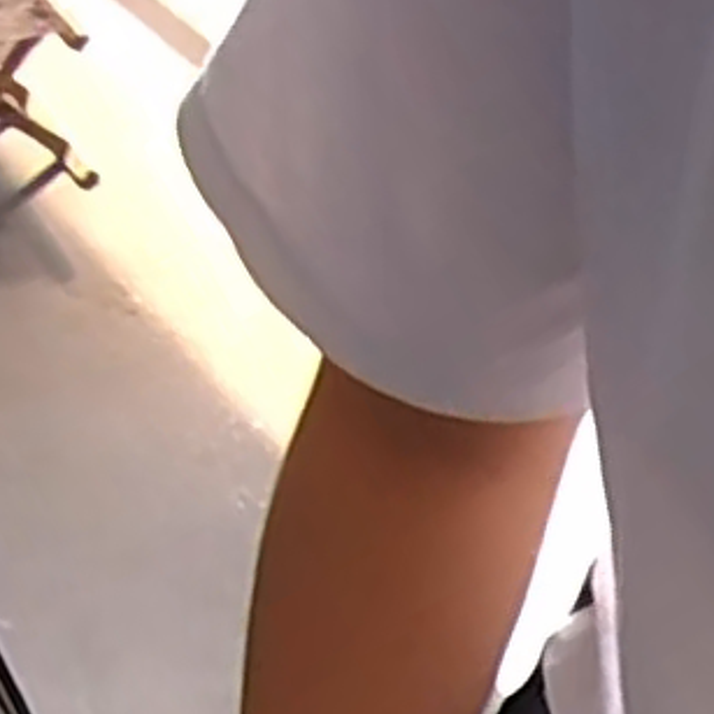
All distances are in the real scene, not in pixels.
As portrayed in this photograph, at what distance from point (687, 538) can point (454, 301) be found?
77 mm

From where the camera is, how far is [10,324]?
5.605ft

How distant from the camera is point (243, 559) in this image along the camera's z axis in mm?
1514

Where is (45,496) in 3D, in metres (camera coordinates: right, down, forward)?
(-0.361, 0.162, 1.516)

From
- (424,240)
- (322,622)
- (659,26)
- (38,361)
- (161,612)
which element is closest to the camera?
(659,26)

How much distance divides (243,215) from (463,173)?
0.224ft

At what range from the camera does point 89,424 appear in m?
1.627

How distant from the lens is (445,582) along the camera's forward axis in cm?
33.9

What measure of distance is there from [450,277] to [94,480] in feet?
4.352

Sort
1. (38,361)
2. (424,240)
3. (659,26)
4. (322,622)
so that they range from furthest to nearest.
(38,361), (322,622), (424,240), (659,26)

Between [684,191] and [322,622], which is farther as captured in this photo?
[322,622]

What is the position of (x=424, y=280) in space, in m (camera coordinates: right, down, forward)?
(0.014, -0.016, 0.279)

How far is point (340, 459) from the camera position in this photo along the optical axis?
12.92 inches

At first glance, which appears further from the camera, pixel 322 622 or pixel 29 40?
pixel 29 40

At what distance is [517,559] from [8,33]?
1.592 meters

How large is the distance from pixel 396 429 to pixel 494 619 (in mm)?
61

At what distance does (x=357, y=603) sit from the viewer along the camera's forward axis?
33.3cm

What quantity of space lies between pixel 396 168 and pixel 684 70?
0.277 feet

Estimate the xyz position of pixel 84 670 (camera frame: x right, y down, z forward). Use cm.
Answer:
(-28.5, 32.9, 137.0)

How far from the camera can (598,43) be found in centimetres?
20.3

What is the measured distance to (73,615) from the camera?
4.644 ft

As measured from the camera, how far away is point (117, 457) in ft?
5.207

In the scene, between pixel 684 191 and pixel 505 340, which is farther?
pixel 505 340
